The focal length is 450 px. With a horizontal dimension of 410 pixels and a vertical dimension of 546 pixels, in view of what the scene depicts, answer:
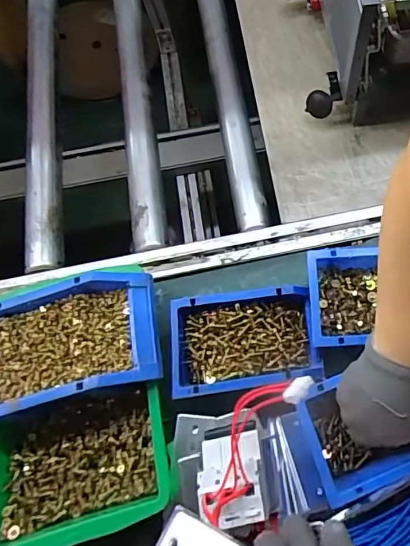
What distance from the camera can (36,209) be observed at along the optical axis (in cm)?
69.5

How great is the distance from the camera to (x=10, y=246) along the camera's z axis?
4.570ft

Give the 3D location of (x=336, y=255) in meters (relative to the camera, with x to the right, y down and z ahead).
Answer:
(0.155, -0.024, 0.504)

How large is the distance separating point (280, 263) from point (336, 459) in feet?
0.750

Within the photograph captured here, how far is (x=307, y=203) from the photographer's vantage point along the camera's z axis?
61.6cm

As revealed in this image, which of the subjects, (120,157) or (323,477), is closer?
(323,477)

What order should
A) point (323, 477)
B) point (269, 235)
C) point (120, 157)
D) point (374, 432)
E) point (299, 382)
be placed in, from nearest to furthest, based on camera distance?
point (299, 382) < point (374, 432) < point (323, 477) < point (269, 235) < point (120, 157)

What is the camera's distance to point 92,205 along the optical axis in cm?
139.3

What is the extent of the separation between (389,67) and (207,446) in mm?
570

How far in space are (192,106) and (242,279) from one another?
2.927 ft

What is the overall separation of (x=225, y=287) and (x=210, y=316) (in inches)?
3.04

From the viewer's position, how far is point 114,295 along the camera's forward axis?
0.536 metres

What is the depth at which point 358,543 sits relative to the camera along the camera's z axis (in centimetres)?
48.9

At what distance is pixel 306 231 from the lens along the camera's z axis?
2.004ft

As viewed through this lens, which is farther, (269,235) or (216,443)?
(269,235)

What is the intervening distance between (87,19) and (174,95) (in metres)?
0.769

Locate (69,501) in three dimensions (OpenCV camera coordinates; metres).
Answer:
(-0.125, 0.219, 0.549)

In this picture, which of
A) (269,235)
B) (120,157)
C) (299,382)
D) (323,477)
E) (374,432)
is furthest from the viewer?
(120,157)

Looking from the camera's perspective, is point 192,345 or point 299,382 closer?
point 299,382

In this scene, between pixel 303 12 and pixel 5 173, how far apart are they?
685 millimetres

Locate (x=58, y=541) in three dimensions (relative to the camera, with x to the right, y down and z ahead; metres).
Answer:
(-0.122, 0.234, 0.506)

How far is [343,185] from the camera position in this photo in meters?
0.610

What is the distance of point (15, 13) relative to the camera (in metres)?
1.431
